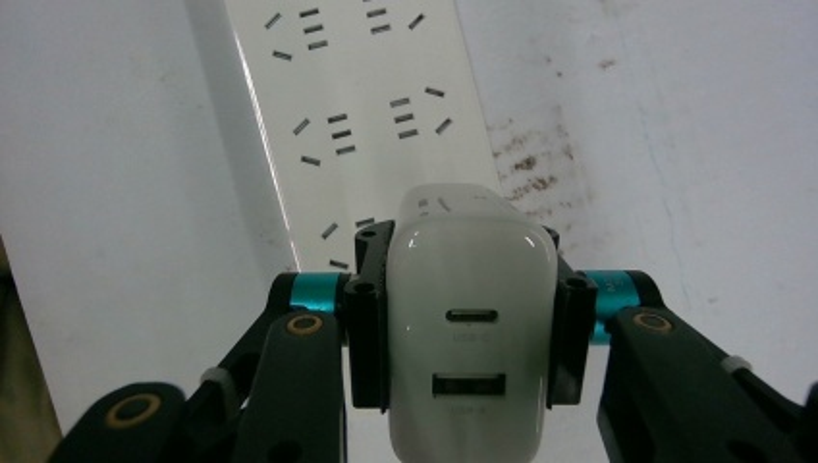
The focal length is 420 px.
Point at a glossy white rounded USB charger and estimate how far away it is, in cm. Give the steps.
Pixel: (469, 338)
Edges: (388, 323), (552, 323)
Size in the image = 552 - 388 = 164 px
Real size: about 3.0 cm
Distance from the camera = focal length * real size / size in the image = 420 * 3.0 / 164 = 7.7 cm
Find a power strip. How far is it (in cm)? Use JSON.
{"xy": [361, 116], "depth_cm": 16.3}
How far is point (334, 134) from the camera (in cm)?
16.3
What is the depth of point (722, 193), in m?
0.197
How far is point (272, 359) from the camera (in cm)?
6.3
